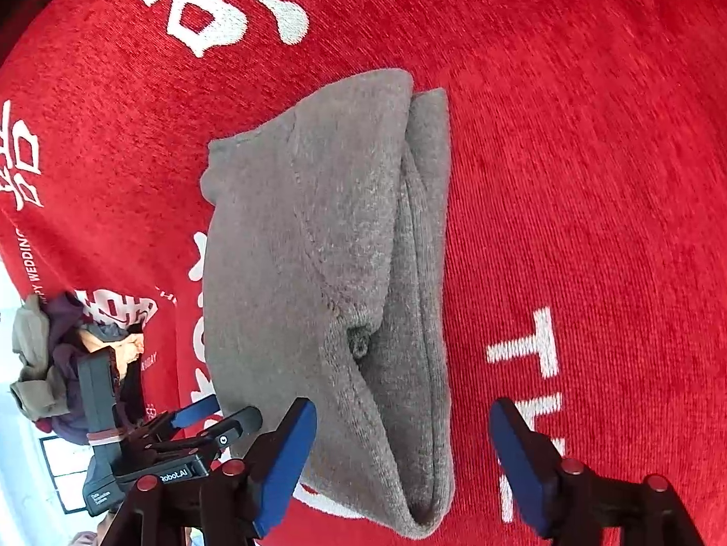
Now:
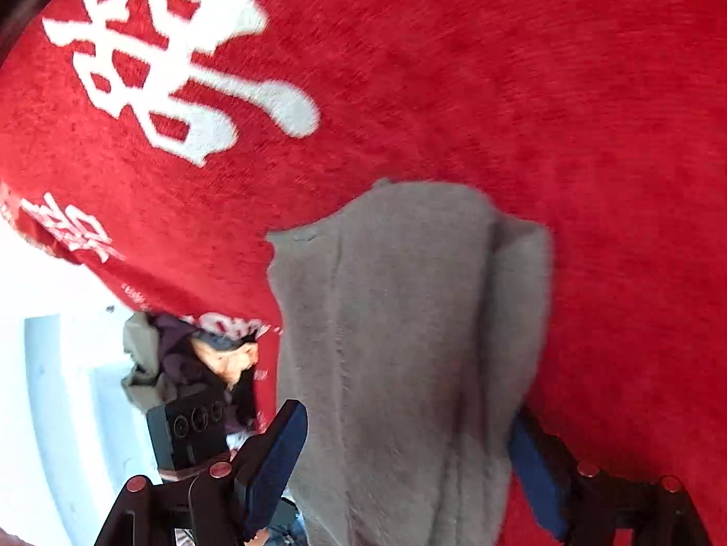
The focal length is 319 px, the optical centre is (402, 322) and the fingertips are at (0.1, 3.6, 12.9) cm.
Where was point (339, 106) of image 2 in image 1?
[324, 28]
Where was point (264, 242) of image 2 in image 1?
[200, 154]
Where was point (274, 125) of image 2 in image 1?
[275, 31]
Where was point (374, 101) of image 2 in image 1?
[347, 27]
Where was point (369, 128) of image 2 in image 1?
[336, 45]
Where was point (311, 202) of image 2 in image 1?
[264, 105]
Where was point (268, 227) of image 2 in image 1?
[215, 133]
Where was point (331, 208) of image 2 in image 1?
[278, 112]
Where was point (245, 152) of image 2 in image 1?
[241, 49]
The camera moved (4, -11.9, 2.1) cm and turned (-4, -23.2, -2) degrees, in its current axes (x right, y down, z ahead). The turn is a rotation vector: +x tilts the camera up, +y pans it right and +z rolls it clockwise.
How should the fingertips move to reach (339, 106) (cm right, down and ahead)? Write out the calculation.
In image 1: (324, 28)
Lens distortion: too large to triangulate
Depth ≈ 11.4 cm
Right of the camera ≈ -2.8 cm
Down from the camera ≈ -9.4 cm
From the fingertips = (right, down, depth) − fingertips = (-2.8, -9.4, 11.4) − (0.1, 3.6, 12.9) = (-2.9, -13.0, -1.5) cm
Between the fingers? no
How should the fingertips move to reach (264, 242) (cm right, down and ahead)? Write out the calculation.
In image 1: (200, 154)
Lens distortion: too large to triangulate
Depth ≈ 25.3 cm
Right of the camera ≈ -12.1 cm
Down from the camera ≈ -7.0 cm
From the fingertips = (right, down, depth) − fingertips = (-12.1, -7.0, 25.3) − (0.1, 3.6, 12.9) = (-12.2, -10.6, 12.4) cm
Between the fingers? no
